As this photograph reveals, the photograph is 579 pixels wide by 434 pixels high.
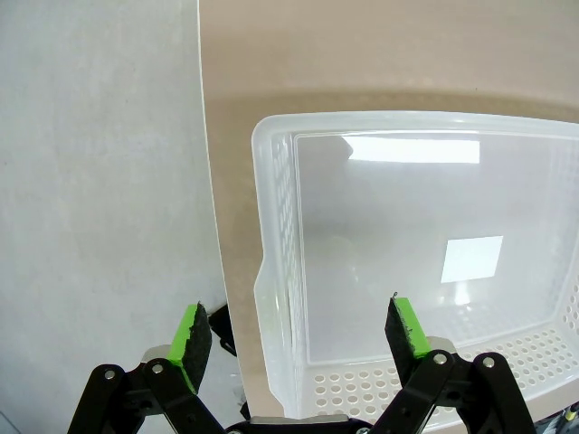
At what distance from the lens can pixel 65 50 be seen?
35.92 inches

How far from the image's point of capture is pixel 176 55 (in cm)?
95.1

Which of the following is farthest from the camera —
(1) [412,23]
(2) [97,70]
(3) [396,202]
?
(2) [97,70]

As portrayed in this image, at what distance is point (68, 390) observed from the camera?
1617 mm

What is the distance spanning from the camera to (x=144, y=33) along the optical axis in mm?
915

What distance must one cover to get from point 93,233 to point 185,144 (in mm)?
567

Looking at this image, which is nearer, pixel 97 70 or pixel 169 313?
pixel 97 70

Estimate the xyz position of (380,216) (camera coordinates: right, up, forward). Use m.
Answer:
(0.059, 0.003, 0.207)

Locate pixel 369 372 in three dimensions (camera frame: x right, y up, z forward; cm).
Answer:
(6.6, -12.4, 24.4)

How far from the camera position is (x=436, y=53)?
6.59 inches

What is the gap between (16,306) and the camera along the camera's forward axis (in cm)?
136.1

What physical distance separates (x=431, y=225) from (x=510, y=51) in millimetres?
136

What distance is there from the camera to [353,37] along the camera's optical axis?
166 millimetres

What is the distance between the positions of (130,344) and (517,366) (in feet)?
5.321

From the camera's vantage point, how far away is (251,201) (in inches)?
8.04

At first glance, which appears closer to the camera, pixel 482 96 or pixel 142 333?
pixel 482 96

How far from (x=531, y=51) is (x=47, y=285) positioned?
1837 millimetres

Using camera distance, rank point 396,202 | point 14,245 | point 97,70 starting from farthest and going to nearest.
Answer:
point 14,245, point 97,70, point 396,202

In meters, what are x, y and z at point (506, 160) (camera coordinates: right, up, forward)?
(0.151, 0.043, 0.191)

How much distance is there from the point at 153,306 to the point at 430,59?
141.8 cm

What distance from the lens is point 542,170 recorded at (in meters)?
0.192

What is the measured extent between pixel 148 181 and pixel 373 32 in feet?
3.624

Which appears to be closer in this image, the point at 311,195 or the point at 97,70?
the point at 311,195
